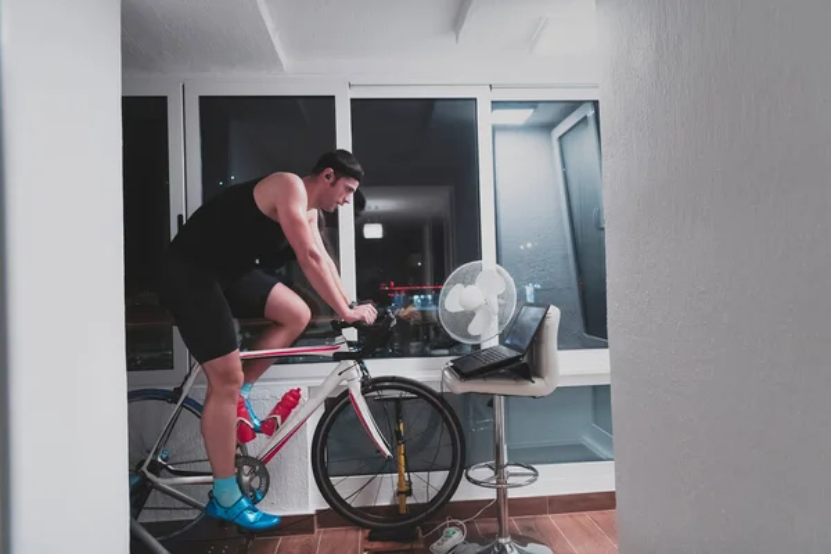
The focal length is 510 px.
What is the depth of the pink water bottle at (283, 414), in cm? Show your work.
Edges: (300, 388), (263, 434)
True span ≈ 25.6 cm
Span in the image = √((300 - 263)² + (434 - 388)²) = 59 px
Depth = focal length · true span / span in the image = 510 · 25.6 / 59 = 221.3 cm
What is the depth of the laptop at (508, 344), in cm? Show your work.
Edges: (459, 376), (550, 305)
True span ≈ 44.8 cm
Span in the image = √((550 - 459)² + (376 - 305)²) = 115 px
Depth = focal length · true span / span in the image = 510 · 44.8 / 115 = 198.7 cm
